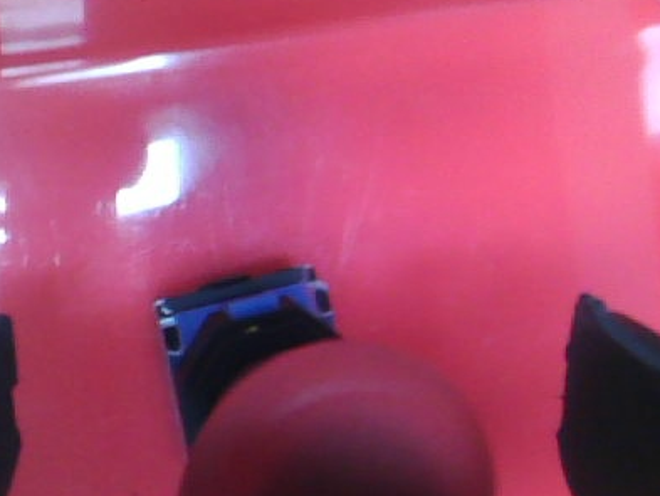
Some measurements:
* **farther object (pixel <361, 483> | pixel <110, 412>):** Pixel <110, 412>.
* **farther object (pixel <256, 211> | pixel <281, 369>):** Pixel <256, 211>.
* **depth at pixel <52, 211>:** 15.5 cm.
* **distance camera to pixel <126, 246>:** 15.9 cm.
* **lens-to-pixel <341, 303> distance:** 17.4 cm.
